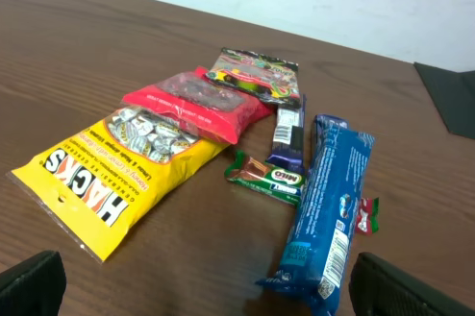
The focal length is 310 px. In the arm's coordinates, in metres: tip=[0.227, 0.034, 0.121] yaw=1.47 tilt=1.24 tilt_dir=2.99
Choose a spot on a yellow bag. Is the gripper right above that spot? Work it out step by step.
Yellow bag: at (112, 172)
Where the gripper would land: below the picture
Offset right in the picture ~ -0.060 m
Offset up in the picture ~ 0.126 m
Picture right, in the arm's axes = (cos(yaw), sin(yaw)) = (cos(1.47), sin(1.47)) = (0.101, 0.995)
Picture up, in the arm's axes = (-sin(yaw), cos(yaw)) = (-0.995, 0.101)
Move = offset right * picture right + offset up * picture up = -0.060 * (0.101, 0.995) + 0.126 * (-0.995, 0.101) = (-0.131, -0.047) m
Goal = tip + move = (0.227, 0.034) + (-0.131, -0.047) = (0.096, -0.013) m
Distance to move = sqrt((-0.131)**2 + (-0.047)**2) = 0.139 m
Lined up (within 0.02 m)? 0.139 >= 0.02, so no
